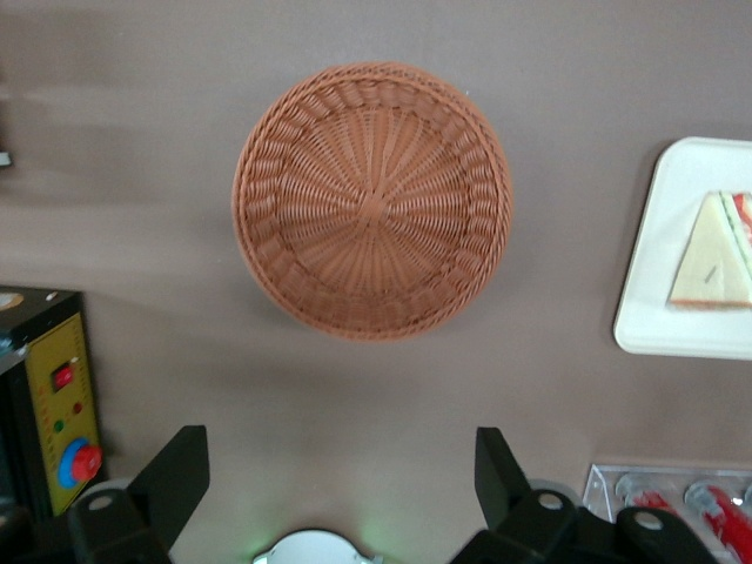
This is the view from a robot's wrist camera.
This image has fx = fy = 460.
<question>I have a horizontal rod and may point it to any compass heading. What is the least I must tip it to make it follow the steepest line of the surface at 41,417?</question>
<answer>88°.</answer>
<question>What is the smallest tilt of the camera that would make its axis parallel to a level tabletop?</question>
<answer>72°.</answer>
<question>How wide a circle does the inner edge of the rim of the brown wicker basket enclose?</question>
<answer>27.4 centimetres.</answer>
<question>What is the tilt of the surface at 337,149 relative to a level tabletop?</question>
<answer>2°.</answer>
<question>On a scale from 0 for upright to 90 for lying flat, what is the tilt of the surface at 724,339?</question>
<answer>86°.</answer>
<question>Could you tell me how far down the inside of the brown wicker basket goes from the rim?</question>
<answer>4.9 centimetres.</answer>
